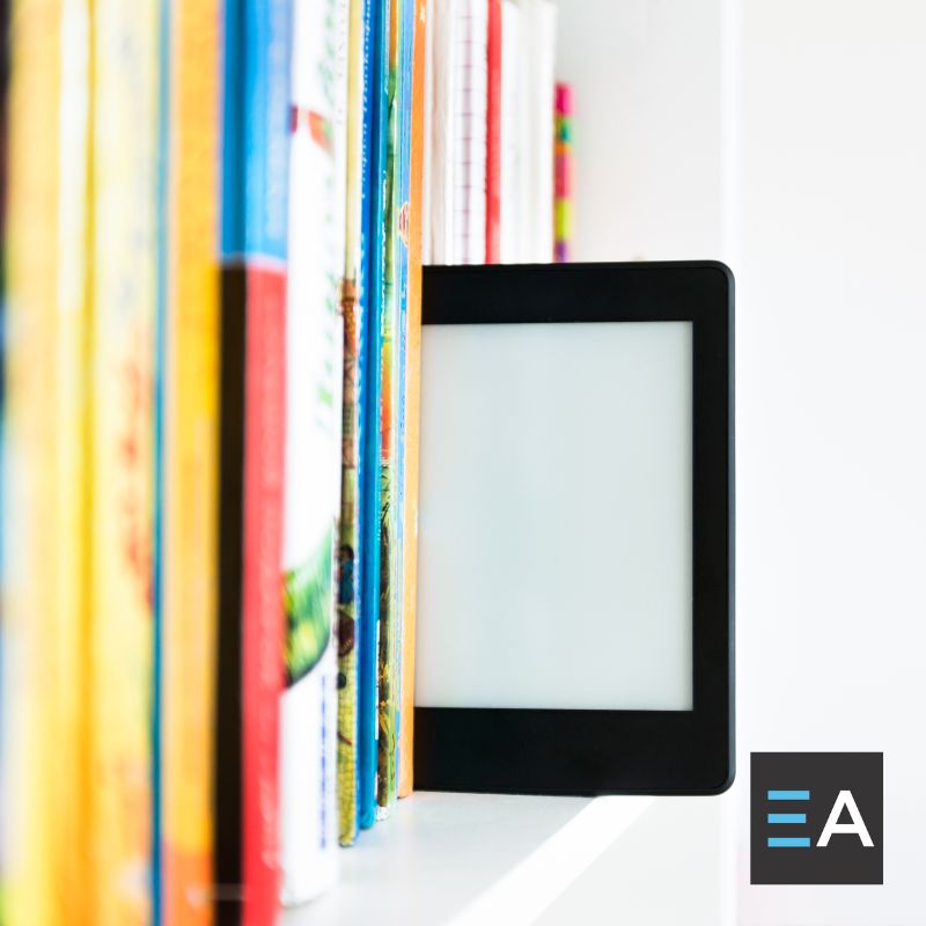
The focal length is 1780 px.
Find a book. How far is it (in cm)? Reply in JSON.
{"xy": [563, 174], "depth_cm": 80.6}
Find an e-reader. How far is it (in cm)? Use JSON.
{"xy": [577, 530], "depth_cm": 55.0}
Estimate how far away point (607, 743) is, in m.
0.543
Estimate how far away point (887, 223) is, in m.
1.116
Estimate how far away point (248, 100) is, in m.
0.416
